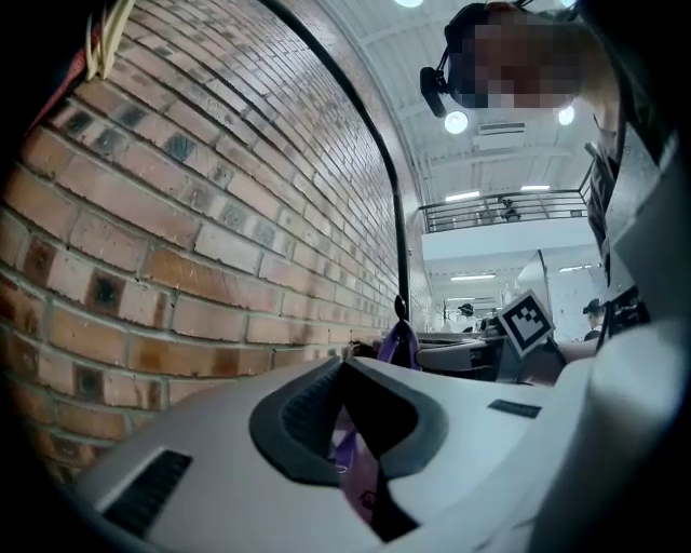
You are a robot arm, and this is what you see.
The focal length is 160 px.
| the bag at 397,344 depth estimate | 10.9 inches. |
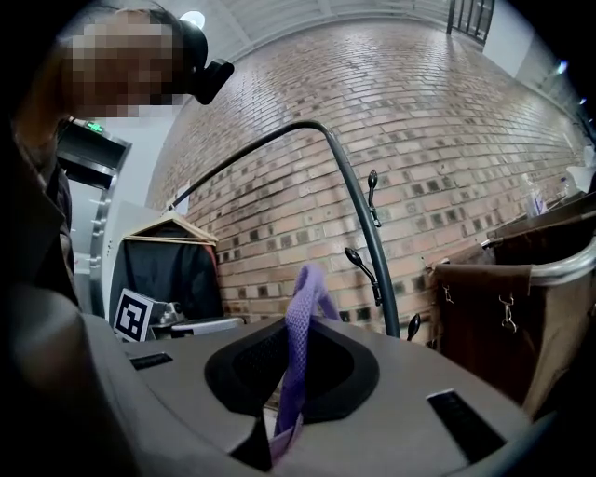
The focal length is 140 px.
| the surface at 174,194 depth estimate | 39.8 inches. |
